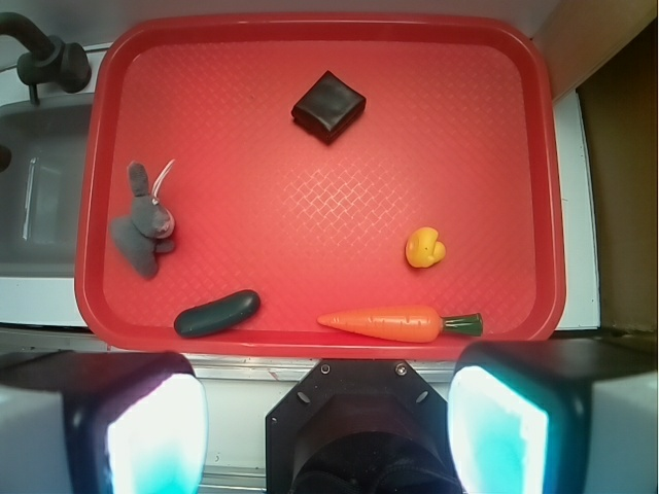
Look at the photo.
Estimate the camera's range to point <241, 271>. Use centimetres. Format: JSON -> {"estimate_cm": 29.6}
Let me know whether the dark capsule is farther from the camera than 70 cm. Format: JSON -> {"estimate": false}
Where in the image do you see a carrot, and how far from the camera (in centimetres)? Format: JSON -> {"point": [395, 323], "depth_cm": 27.2}
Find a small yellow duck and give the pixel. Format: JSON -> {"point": [424, 248]}
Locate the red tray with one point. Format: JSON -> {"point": [309, 339]}
